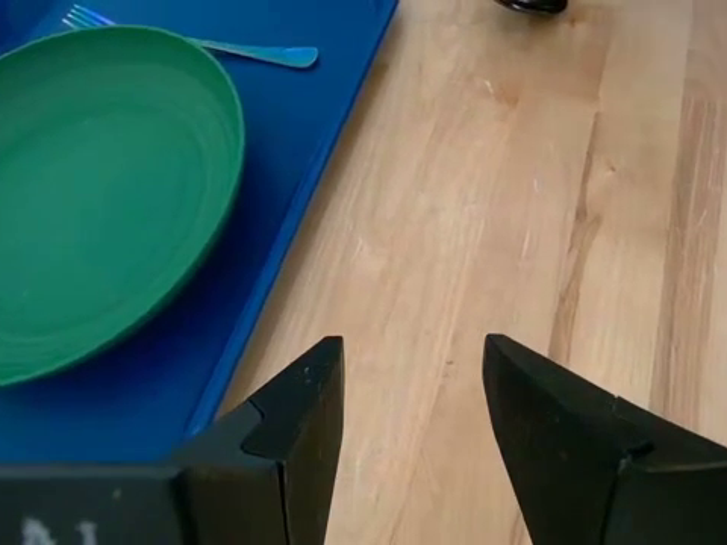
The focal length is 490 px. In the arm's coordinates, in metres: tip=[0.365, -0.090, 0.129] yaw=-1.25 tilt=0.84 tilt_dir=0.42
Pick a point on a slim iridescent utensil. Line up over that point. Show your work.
Slim iridescent utensil: at (296, 58)
Where the gripper would land: (422, 453)
Error right in the picture ≈ -0.080 m
Error up in the picture ≈ 0.277 m
Picture right, in the arm's axes = (cos(yaw), sin(yaw)) = (cos(-1.25), sin(-1.25)) = (0.315, -0.949)
Picture up, in the arm's axes = (-sin(yaw), cos(yaw)) = (0.949, 0.315)
Move = error right * picture right + error up * picture up = -0.080 * (0.315, -0.949) + 0.277 * (0.949, 0.315) = (0.238, 0.163) m
New position = tip + move = (0.365, -0.090) + (0.238, 0.163) = (0.603, 0.073) m
Distance to move = sqrt(0.238^2 + 0.163^2) = 0.288 m
Lined up already (within 0.02 m)? 0.288 >= 0.02, so no
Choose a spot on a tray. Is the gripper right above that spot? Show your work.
Tray: at (124, 406)
Where the gripper would land: (422, 453)
Error right in the picture ≈ -0.158 m
Error up in the picture ≈ 0.026 m
Picture right, in the arm's axes = (cos(yaw), sin(yaw)) = (cos(-1.25), sin(-1.25)) = (0.315, -0.949)
Picture up, in the arm's axes = (-sin(yaw), cos(yaw)) = (0.949, 0.315)
Move = error right * picture right + error up * picture up = -0.158 * (0.315, -0.949) + 0.026 * (0.949, 0.315) = (-0.025, 0.158) m
New position = tip + move = (0.365, -0.090) + (-0.025, 0.158) = (0.340, 0.068) m
Distance to move = sqrt((-0.025)^2 + 0.158^2) = 0.160 m
Lined up (within 0.02 m)? 0.160 >= 0.02, so no
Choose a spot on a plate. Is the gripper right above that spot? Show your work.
Plate: at (59, 173)
Where the gripper would land: (422, 453)
Error right in the picture ≈ -0.239 m
Error up in the picture ≈ 0.185 m
Picture right, in the arm's axes = (cos(yaw), sin(yaw)) = (cos(-1.25), sin(-1.25)) = (0.315, -0.949)
Picture up, in the arm's axes = (-sin(yaw), cos(yaw)) = (0.949, 0.315)
Move = error right * picture right + error up * picture up = -0.239 * (0.315, -0.949) + 0.185 * (0.949, 0.315) = (0.100, 0.285) m
New position = tip + move = (0.365, -0.090) + (0.100, 0.285) = (0.465, 0.195) m
Distance to move = sqrt(0.100^2 + 0.285^2) = 0.302 m
Lined up (within 0.02 m)? 0.302 >= 0.02, so no
